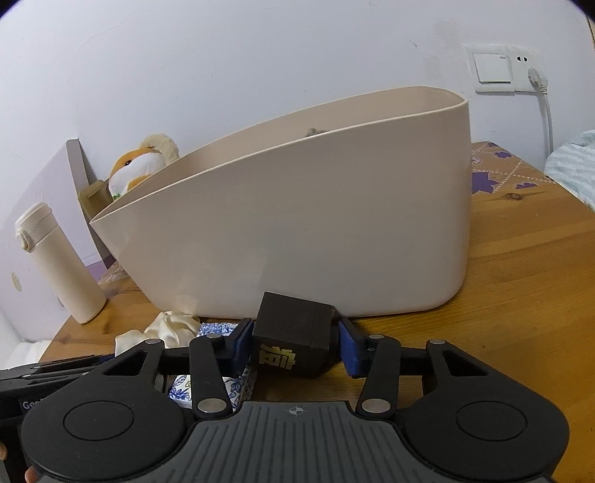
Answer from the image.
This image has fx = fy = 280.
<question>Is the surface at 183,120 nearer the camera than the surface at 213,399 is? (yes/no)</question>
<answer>no</answer>
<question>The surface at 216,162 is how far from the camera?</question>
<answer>Close to 33.5 centimeters.</answer>
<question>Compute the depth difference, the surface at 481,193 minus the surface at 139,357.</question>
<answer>Around 16.8 centimeters deeper.</answer>
